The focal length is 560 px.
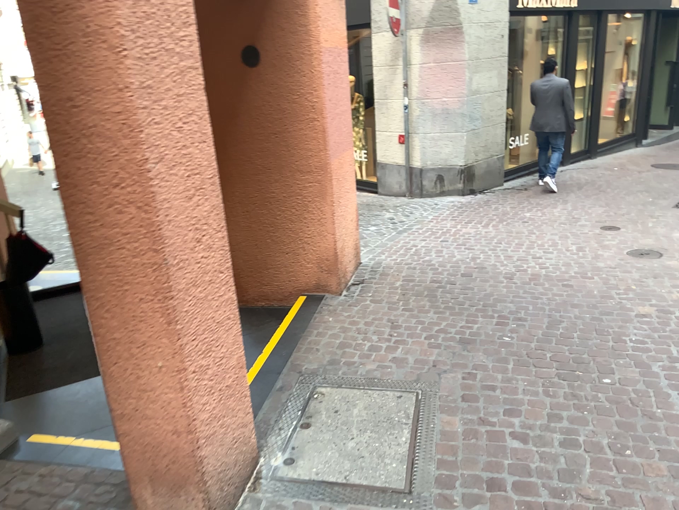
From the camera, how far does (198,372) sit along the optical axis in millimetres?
1836

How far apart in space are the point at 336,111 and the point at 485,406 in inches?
92.2

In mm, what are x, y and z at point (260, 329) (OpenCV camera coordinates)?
(-523, 525, 3990)

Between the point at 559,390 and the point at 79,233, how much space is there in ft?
7.63

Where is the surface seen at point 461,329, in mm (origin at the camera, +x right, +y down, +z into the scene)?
(815, 472, 3586)

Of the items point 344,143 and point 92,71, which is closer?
point 92,71

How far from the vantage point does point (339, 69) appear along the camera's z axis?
13.3ft

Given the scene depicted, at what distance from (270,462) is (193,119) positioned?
1.44 meters

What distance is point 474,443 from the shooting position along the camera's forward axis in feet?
7.98

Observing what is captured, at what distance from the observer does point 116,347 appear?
182 centimetres

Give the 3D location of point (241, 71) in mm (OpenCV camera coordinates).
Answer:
(-639, -1269, 3893)

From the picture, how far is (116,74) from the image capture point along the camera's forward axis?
1506 mm

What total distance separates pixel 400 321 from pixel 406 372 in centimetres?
70

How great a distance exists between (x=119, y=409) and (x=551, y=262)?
12.9ft

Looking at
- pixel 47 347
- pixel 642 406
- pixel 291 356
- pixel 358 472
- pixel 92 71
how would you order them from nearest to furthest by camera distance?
1. pixel 92 71
2. pixel 358 472
3. pixel 642 406
4. pixel 291 356
5. pixel 47 347

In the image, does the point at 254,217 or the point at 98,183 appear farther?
the point at 254,217

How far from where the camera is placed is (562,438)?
2.44 metres

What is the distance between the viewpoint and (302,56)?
148 inches

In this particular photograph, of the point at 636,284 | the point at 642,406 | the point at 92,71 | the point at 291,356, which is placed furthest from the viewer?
the point at 636,284

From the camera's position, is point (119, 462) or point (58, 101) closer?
point (58, 101)

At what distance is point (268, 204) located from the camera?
4.19 m

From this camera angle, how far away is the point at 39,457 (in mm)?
2461

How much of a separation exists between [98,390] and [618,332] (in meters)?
3.20
